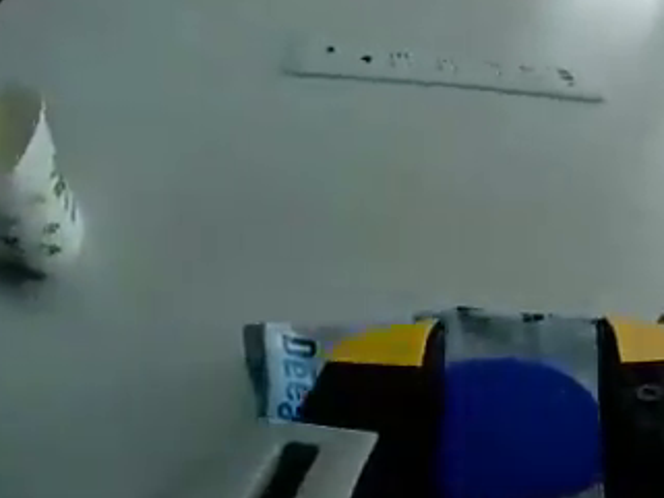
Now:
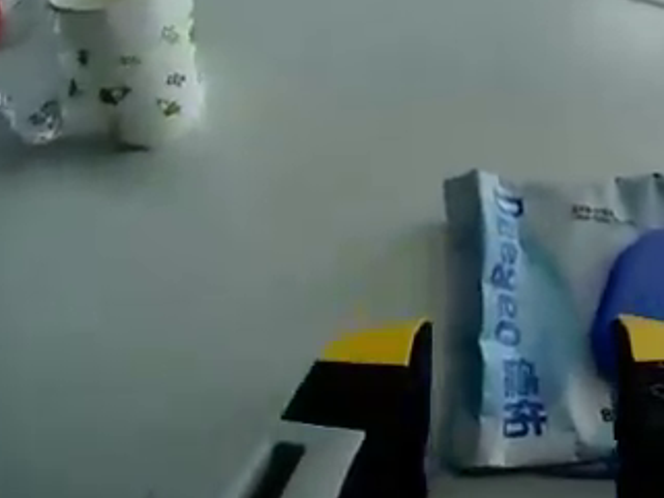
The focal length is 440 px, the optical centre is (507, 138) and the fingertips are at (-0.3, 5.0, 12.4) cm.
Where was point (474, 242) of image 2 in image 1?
[262, 385]
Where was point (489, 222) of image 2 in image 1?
[274, 366]
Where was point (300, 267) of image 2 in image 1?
[151, 388]
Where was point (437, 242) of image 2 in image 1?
[251, 375]
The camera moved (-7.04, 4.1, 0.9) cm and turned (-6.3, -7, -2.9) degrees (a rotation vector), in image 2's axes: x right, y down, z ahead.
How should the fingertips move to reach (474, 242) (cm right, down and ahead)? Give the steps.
Match in image 1: (262, 385)
Lens distortion: too large to triangulate
Depth by eye ≈ 14.5 cm
Right of the camera = (x - centre x) * depth / focal length = (474 - 507) * 14.5 / 440 = -1.1 cm
Down from the camera = (y - centre y) * depth / focal length = (242 - 138) * 14.5 / 440 = 3.4 cm
From the fingertips = (right, down, depth) - fingertips = (-1.1, 3.4, 14.5) - (-0.3, 5.0, 12.4) = (-0.8, -1.6, 2.1) cm
Is that point where the fingertips would close? no
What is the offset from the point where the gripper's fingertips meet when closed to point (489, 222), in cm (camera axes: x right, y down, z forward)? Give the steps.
Match in image 1: (274, 366)
Lens distortion: too large to triangulate
Depth by eye ≈ 14.9 cm
Right of the camera = (x - centre x) * depth / focal length = (489 - 507) * 14.9 / 440 = -0.6 cm
Down from the camera = (y - centre y) * depth / focal length = (222 - 138) * 14.9 / 440 = 2.8 cm
From the fingertips = (right, down, depth) - fingertips = (-0.6, 2.8, 14.9) - (-0.3, 5.0, 12.4) = (-0.3, -2.2, 2.5) cm
Is that point where the fingertips would close? no
